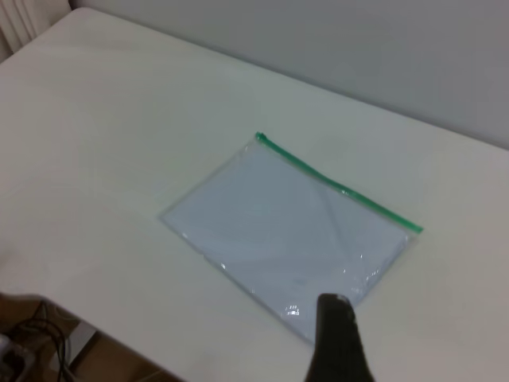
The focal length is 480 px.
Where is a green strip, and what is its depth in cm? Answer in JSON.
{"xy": [262, 138], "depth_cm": 82.7}
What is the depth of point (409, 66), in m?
0.776
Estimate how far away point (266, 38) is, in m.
0.887
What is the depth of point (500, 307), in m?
0.632
